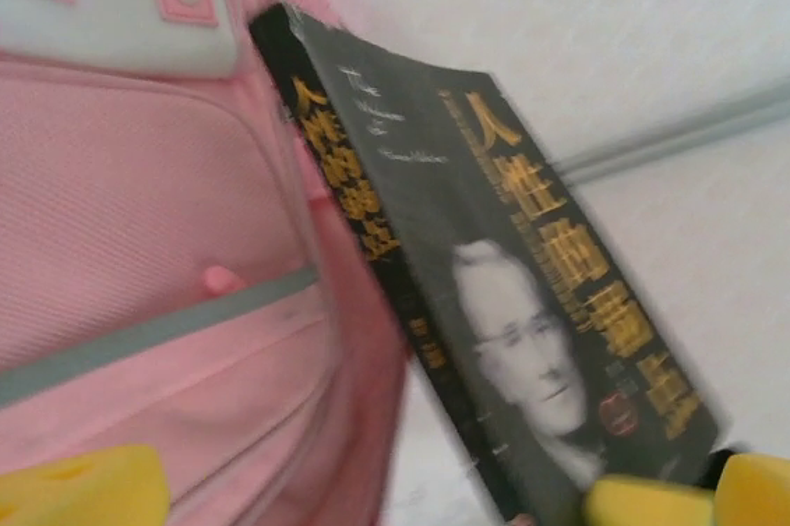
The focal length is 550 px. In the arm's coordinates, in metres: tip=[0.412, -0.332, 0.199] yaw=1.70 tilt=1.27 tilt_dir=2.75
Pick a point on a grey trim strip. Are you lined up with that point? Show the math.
Grey trim strip: pixel (14, 385)
Spot straight below the gripper: (112, 509)
Gap right in the image ≈ -0.032 m
Gap up in the image ≈ 0.025 m
Image right, in the arm's axes = (cos(yaw), sin(yaw)) = (cos(1.70), sin(1.70)) = (-0.129, 0.992)
Image up, in the arm's axes = (-sin(yaw), cos(yaw)) = (-0.992, -0.129)
Move = gap right × image right + gap up × image up = -0.032 × (-0.129, 0.992) + 0.025 × (-0.992, -0.129) = (-0.021, -0.035) m
Target = tip + move = (0.412, -0.332) + (-0.021, -0.035) = (0.391, -0.367) m
Length of the move = √((-0.021)² + (-0.035)²) = 0.041 m
Lined up (within 0.02 m)? 0.041 ≥ 0.02, so no
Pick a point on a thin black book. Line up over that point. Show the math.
Thin black book: pixel (560, 385)
Spot straight below the gripper: (112, 509)
Gap right in the image ≈ 0.092 m
Gap up in the image ≈ 0.047 m
Image right, in the arm's axes = (cos(yaw), sin(yaw)) = (cos(1.70), sin(1.70)) = (-0.129, 0.992)
Image up, in the arm's axes = (-sin(yaw), cos(yaw)) = (-0.992, -0.129)
Move = gap right × image right + gap up × image up = 0.092 × (-0.129, 0.992) + 0.047 × (-0.992, -0.129) = (-0.058, 0.085) m
Target = tip + move = (0.412, -0.332) + (-0.058, 0.085) = (0.354, -0.247) m
Length of the move = √((-0.058)² + 0.085²) = 0.103 m
Lined up already (within 0.02 m)? 0.103 ≥ 0.02, so no
